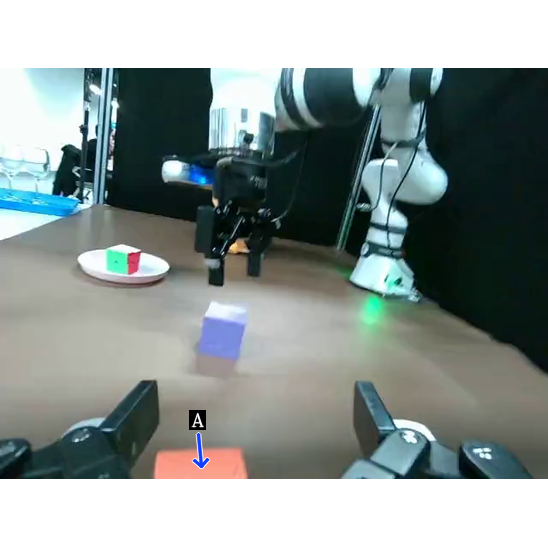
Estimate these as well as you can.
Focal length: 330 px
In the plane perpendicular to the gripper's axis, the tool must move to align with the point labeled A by 2 inches to the left and 4 inches down.
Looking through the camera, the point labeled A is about 9 inches away.
